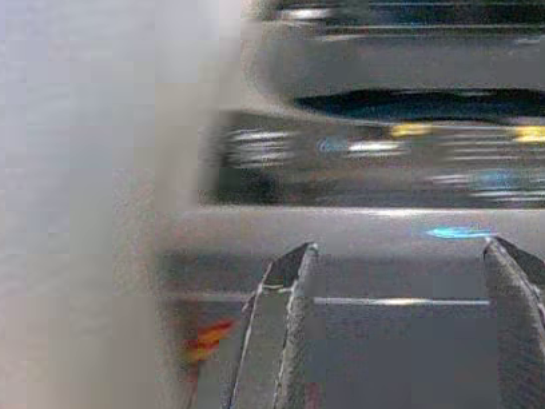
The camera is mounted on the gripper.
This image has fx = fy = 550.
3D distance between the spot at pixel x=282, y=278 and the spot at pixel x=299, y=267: 4 mm
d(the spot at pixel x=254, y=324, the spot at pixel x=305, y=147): 288 mm
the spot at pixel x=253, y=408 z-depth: 71 mm
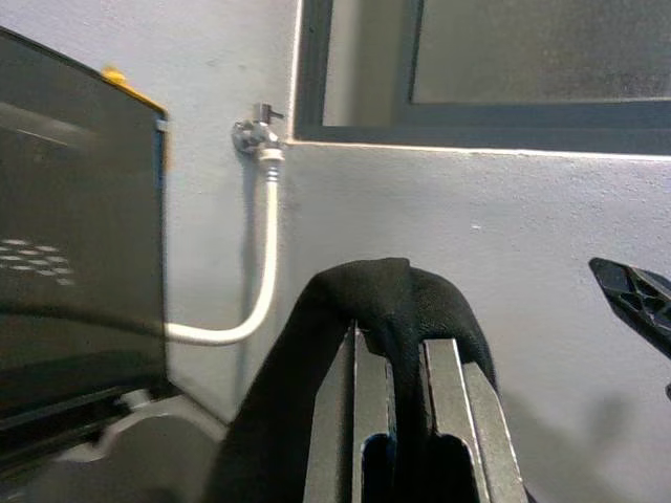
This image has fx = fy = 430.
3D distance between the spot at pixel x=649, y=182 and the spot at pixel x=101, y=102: 562 mm
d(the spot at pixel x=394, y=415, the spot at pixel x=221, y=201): 622 mm
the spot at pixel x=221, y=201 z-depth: 653 mm
